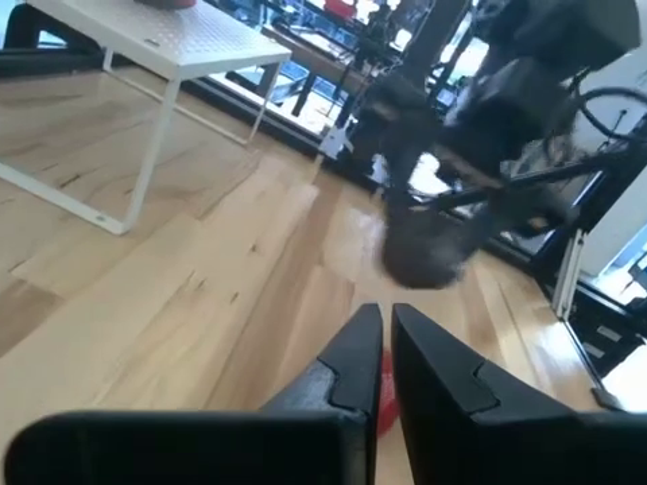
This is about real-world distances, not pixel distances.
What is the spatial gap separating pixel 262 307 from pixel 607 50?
12.10 inches

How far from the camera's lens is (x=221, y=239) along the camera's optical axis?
0.393 meters

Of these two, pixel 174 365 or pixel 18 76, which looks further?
pixel 18 76

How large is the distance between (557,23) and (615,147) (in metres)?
0.434

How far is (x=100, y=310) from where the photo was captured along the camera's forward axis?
270mm

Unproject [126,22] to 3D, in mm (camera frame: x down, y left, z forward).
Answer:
(-144, 128, 293)

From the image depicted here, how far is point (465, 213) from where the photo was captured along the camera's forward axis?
320mm

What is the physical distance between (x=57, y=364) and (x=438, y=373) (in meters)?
0.227

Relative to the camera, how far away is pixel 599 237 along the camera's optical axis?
12.090 ft

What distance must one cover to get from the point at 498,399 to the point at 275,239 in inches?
15.12

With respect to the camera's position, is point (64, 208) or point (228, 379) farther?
point (64, 208)

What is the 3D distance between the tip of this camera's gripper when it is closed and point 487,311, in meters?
0.455

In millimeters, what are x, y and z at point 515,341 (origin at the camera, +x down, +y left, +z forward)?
(114, -221, 488)

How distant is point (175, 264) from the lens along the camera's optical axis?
0.335 meters

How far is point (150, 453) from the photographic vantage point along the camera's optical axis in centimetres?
3.5

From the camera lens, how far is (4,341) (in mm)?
228

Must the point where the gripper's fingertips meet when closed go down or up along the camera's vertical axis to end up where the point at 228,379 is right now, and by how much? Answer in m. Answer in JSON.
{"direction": "down", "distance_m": 0.063}

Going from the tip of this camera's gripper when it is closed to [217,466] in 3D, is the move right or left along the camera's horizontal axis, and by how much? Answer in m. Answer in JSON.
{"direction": "left", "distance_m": 0.026}

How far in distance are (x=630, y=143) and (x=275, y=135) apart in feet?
1.749

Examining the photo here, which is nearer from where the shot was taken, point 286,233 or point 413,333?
point 413,333

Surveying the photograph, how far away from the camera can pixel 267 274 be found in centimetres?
37.9

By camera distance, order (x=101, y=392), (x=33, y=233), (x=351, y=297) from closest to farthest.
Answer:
1. (x=101, y=392)
2. (x=33, y=233)
3. (x=351, y=297)

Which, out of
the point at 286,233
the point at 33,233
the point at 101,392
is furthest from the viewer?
the point at 286,233

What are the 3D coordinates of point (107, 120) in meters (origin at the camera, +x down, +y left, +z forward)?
(-0.129, 0.229, 0.479)

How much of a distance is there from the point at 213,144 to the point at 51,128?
18.1 centimetres

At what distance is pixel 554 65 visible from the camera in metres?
0.311

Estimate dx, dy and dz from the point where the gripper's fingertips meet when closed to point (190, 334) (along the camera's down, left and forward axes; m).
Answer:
(0.039, 0.102, 0.178)
